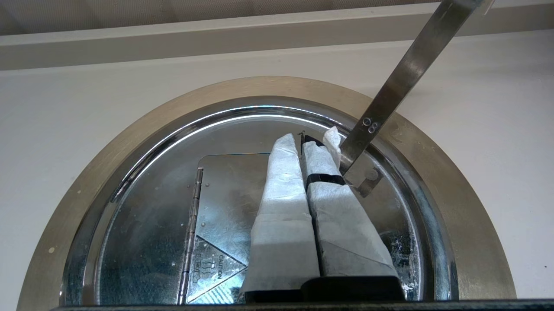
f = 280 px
Query: what depth is the surface at x=136, y=94 at
(Unit: centimeters) No need to be exact.
Result: 25 centimeters
Query: Please tell me whether the surface at x=444, y=77 or the surface at x=468, y=160 is farther from the camera.
Result: the surface at x=444, y=77
Query: what depth is the surface at x=167, y=49 at
(Unit: centimeters) No need to be exact.
Result: 26 centimeters
Query: Check whether the surface at x=493, y=19 lies at a greater depth than the surface at x=142, y=260.
Result: yep
Query: What's the depth to the surface at x=23, y=38 (centimeters)? No need to be exact.
Result: 25 centimeters
Query: How far apart are the surface at x=142, y=260 and the surface at x=493, y=19 in real space, point to point (centimeters)? No need to be exact.
Result: 35 centimeters
